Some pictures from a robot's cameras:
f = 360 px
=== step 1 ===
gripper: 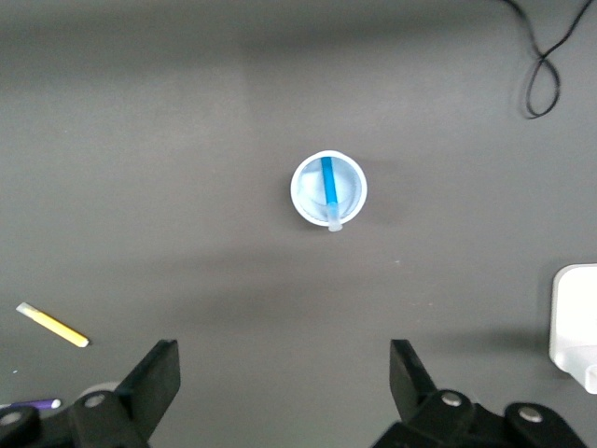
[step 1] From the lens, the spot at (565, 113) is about 0.48 m away.
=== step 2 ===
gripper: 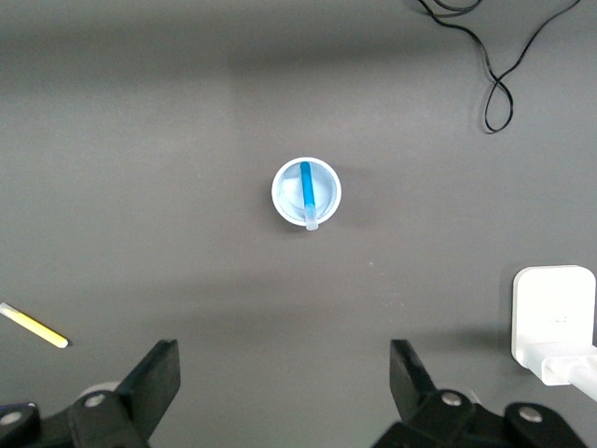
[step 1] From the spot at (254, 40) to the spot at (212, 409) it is 0.61 m.
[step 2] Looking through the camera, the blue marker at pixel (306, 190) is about 0.50 m away.
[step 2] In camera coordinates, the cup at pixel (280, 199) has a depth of 0.52 m.
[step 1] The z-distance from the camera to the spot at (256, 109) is 0.52 m.
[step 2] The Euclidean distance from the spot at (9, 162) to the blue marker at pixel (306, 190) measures 0.50 m.
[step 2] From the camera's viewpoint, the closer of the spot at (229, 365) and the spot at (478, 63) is the spot at (478, 63).
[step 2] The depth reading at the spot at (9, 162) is 0.59 m.
